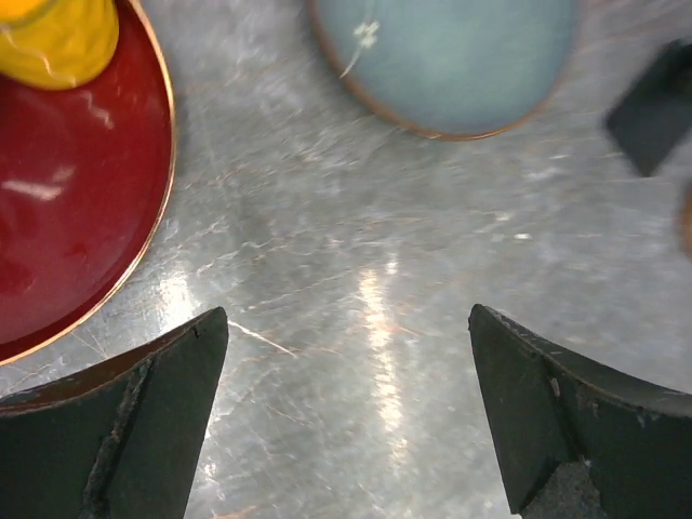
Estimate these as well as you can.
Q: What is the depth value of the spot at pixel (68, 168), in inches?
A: Approx. 10.7 in
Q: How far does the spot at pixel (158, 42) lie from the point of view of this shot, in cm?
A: Approx. 25.8 cm
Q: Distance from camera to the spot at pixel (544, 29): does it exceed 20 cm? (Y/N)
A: Y
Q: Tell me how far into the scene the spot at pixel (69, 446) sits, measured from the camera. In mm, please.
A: Approx. 67 mm
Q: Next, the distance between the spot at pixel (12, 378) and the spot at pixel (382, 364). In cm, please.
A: Approx. 25.4 cm
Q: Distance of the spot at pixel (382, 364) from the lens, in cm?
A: Approx. 33.4 cm
